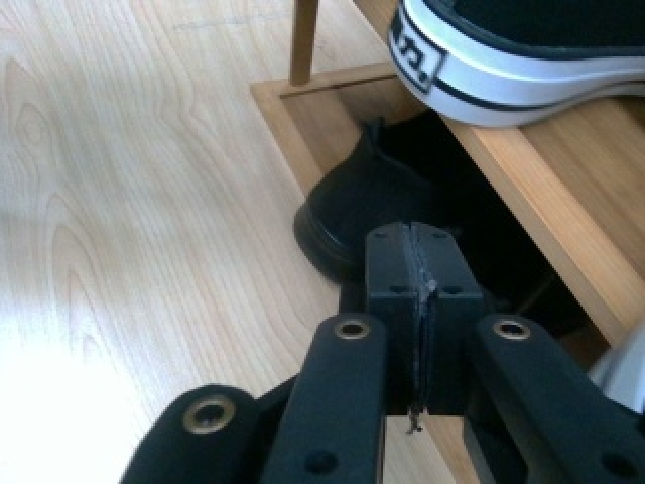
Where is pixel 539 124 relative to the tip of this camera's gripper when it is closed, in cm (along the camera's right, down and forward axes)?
(7.0, -5.5, 6.0)

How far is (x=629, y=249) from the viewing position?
144mm

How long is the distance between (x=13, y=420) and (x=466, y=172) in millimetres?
297

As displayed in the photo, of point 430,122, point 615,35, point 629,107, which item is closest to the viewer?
point 615,35

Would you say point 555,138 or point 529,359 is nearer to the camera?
point 529,359

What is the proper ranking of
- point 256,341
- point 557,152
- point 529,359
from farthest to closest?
point 256,341 > point 557,152 > point 529,359

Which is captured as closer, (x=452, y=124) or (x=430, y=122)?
(x=452, y=124)

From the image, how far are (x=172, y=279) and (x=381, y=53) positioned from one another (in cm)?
32.9

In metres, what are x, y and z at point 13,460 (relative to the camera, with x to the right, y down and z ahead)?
(-0.168, 0.120, 0.255)

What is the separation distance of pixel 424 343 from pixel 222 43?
448mm

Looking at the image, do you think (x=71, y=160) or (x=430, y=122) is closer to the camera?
(x=430, y=122)

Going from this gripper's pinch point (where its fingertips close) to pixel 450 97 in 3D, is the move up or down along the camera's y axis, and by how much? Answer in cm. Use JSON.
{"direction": "up", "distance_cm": 5.7}

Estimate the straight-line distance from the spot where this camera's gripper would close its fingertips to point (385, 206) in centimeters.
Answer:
15.5

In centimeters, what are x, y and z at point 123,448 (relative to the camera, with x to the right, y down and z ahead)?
(-11.4, 12.0, 26.3)

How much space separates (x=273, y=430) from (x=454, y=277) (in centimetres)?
4.4

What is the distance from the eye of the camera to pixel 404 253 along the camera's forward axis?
9.8cm

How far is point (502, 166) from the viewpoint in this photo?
0.153 meters

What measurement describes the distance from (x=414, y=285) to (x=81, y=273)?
294mm

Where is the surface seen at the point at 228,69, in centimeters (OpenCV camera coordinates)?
(-9.0, -16.8, 43.5)

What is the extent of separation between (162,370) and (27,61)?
30.9 centimetres

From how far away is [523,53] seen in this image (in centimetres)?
13.5

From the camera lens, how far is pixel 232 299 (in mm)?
318

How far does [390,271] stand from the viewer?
0.089 meters

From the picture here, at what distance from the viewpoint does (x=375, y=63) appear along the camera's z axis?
46.7 centimetres

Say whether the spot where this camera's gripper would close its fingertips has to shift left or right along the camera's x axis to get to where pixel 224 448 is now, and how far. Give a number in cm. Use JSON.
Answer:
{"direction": "left", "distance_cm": 3.1}

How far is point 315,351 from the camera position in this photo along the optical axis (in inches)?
2.69

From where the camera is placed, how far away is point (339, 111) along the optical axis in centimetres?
41.6
